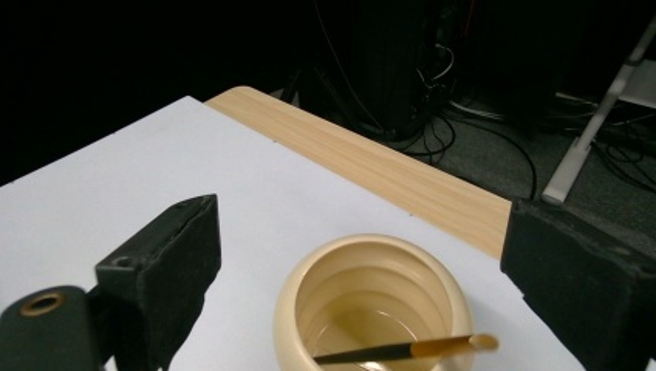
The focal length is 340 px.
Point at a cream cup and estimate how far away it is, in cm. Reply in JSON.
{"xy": [370, 294], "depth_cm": 23.2}
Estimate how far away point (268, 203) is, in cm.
35.8
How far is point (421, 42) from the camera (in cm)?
129.5
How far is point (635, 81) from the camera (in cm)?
118.4
